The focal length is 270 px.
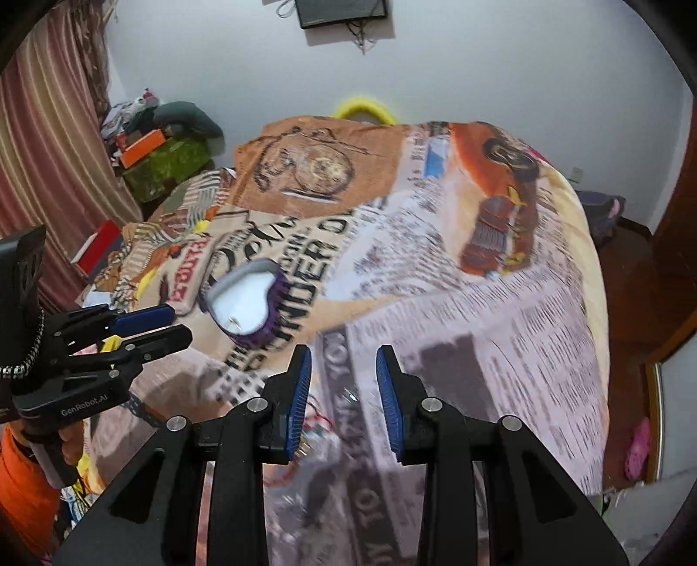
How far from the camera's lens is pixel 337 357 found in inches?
8.62

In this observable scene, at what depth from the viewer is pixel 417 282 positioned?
26.1 centimetres

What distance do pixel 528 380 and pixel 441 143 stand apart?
23.28 inches

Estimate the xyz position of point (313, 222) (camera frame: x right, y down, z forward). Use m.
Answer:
(-0.045, -0.113, 0.452)

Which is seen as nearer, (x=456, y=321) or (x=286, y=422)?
(x=286, y=422)

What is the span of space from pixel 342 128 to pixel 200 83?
4.183 ft

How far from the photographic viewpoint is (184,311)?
1.056 feet

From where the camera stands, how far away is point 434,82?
36.37 inches

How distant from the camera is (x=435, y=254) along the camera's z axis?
306 millimetres

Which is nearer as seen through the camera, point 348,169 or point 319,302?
point 319,302

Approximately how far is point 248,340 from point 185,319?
121 millimetres

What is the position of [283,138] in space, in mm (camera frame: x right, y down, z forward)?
(-131, -344, 543)

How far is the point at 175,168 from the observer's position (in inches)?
49.39

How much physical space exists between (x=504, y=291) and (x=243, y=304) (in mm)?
291

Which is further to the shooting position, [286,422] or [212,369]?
[212,369]

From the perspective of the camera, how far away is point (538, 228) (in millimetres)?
365

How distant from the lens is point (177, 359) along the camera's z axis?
0.908 feet
